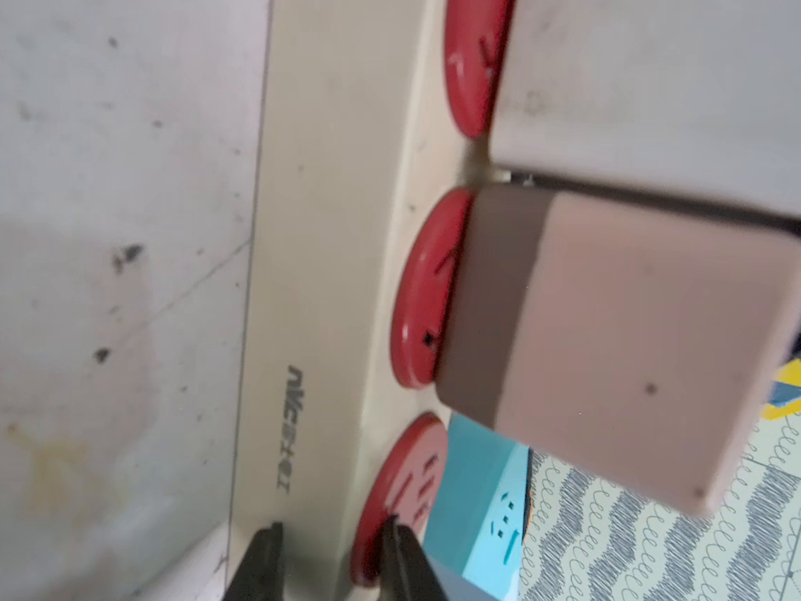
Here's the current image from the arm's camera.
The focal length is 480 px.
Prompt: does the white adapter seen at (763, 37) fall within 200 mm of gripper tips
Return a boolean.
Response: true

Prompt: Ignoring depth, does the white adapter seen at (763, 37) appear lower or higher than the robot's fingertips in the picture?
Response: higher

